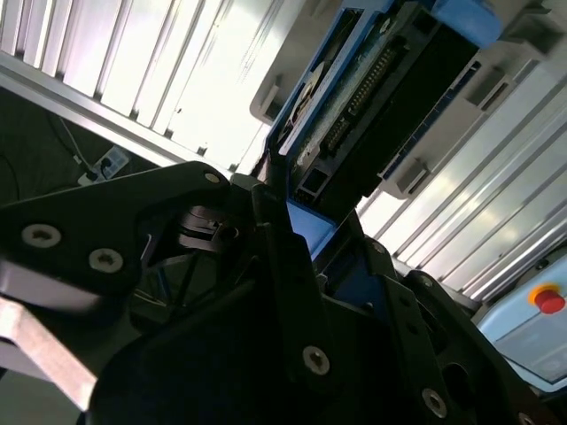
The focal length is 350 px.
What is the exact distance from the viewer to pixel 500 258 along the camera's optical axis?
46.1 cm

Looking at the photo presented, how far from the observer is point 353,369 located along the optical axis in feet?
0.252

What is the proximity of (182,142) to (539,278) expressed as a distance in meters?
0.456

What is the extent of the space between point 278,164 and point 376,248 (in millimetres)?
51

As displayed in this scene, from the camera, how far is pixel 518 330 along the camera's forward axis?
0.475 m

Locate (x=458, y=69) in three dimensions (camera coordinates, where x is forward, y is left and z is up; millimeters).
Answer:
(103, -52, 42)

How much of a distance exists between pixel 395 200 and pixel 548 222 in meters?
0.195

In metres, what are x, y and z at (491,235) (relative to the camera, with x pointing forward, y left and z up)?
(0.443, -0.266, -0.032)

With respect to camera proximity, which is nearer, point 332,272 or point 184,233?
point 184,233

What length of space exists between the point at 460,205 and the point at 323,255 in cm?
34.3

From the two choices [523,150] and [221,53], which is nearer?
[221,53]

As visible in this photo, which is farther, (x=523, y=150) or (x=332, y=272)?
(x=523, y=150)

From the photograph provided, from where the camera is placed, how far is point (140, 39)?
1.102 ft

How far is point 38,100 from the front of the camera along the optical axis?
14.37 inches

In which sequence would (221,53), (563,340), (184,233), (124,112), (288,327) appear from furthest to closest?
1. (563,340)
2. (124,112)
3. (221,53)
4. (184,233)
5. (288,327)

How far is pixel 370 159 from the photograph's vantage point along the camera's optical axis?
120 millimetres

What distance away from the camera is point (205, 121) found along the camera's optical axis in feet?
1.237

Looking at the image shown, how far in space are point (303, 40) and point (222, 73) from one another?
86 mm

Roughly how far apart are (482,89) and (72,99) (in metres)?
0.416

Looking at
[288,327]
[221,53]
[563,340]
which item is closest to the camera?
[288,327]

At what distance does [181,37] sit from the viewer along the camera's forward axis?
33.4cm

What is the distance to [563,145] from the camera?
0.378m

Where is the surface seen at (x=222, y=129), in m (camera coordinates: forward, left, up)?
(0.380, 0.064, 0.087)
